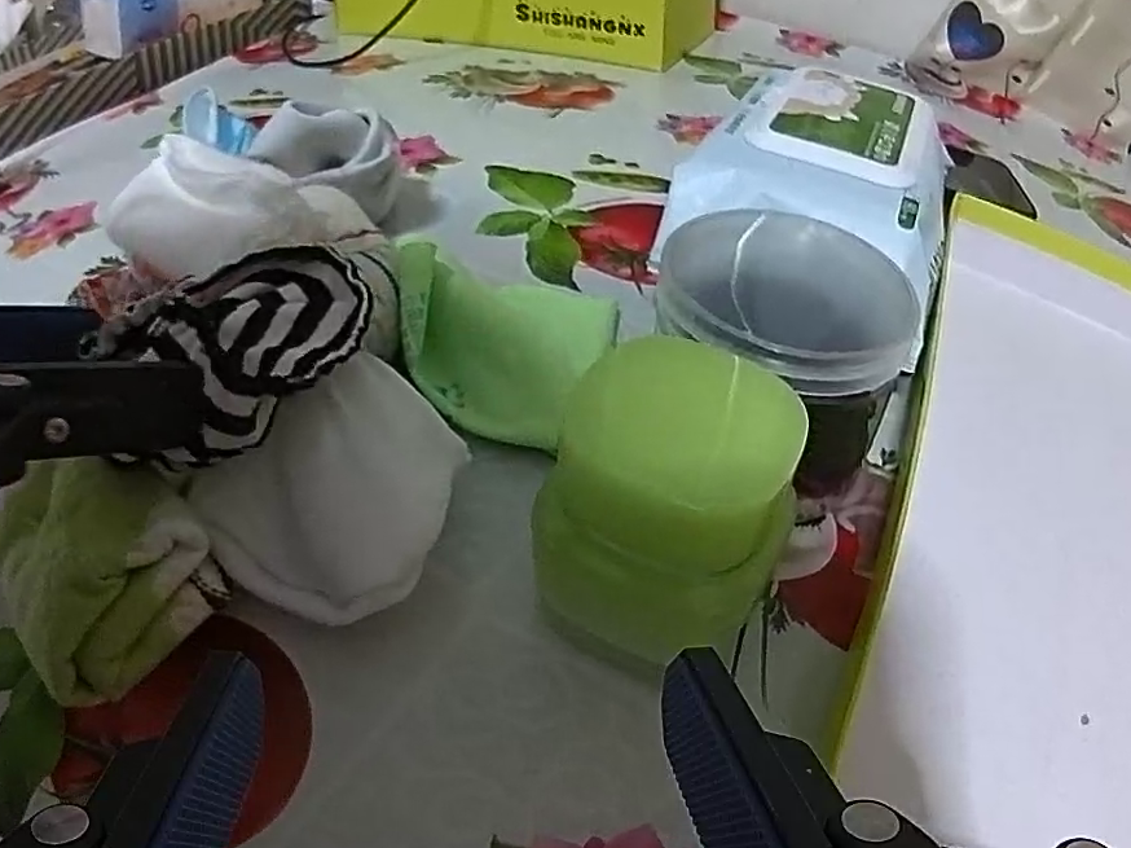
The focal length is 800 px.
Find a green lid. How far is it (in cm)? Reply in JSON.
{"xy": [678, 439], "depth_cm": 14.7}
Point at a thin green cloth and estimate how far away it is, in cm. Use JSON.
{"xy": [96, 550], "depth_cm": 16.7}
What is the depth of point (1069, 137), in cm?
43.7
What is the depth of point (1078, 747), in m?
0.145
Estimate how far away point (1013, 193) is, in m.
0.340
